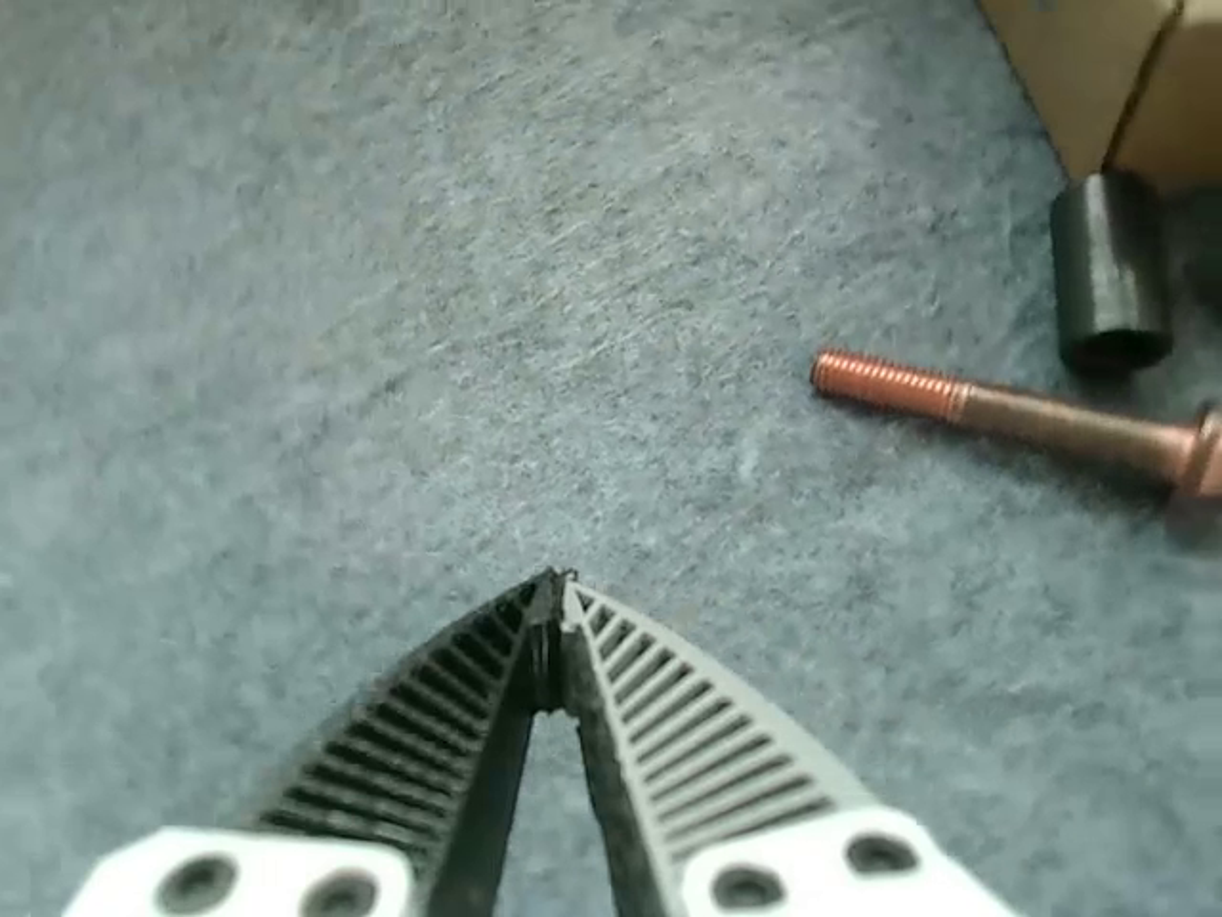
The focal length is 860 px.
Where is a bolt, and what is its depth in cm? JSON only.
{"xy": [1011, 409], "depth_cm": 15.5}
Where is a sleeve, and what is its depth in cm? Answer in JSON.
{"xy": [1112, 268], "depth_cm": 15.5}
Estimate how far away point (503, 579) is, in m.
0.181
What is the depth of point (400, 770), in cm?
8.9
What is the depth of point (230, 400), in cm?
22.2
